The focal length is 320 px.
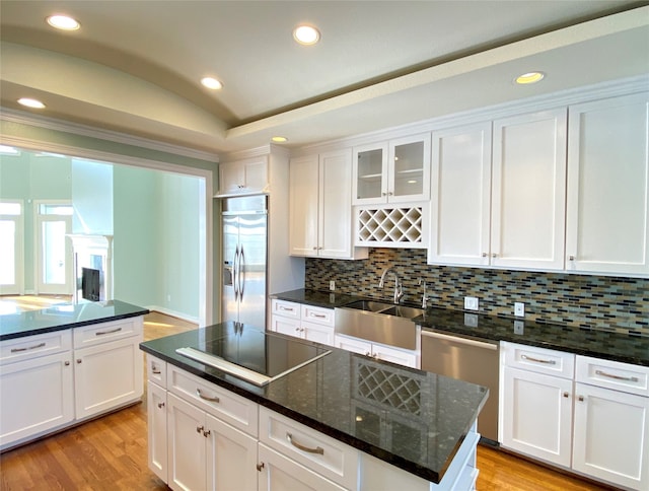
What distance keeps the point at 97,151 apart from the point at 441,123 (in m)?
3.05

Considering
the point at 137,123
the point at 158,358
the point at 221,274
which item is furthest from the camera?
the point at 221,274

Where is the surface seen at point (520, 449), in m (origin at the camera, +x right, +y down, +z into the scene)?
(1.32, 1.37, 2.16)

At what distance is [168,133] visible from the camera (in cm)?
301

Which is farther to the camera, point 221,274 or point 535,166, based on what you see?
point 221,274

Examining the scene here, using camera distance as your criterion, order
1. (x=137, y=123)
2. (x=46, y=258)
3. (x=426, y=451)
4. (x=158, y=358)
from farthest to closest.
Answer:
1. (x=46, y=258)
2. (x=137, y=123)
3. (x=158, y=358)
4. (x=426, y=451)

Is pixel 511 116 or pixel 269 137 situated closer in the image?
pixel 511 116

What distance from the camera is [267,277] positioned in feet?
11.4

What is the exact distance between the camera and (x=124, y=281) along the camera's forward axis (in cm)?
620

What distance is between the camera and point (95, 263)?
6.25m

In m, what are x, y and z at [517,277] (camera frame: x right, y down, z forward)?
(1.54, 0.25, 2.56)

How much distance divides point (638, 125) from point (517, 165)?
2.12ft

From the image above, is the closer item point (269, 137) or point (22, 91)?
point (22, 91)

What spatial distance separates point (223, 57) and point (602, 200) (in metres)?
2.69

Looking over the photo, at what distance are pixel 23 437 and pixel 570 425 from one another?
3670 millimetres

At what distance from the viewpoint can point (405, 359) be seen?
8.44 feet

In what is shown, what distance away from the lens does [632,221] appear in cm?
196

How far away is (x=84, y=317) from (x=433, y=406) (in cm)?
274

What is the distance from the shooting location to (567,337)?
2.13 meters

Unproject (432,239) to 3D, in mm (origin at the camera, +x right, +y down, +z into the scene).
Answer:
(901, -47, 2684)

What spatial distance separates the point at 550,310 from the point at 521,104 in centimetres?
153

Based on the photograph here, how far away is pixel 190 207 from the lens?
6.07 meters

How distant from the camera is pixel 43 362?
233 centimetres
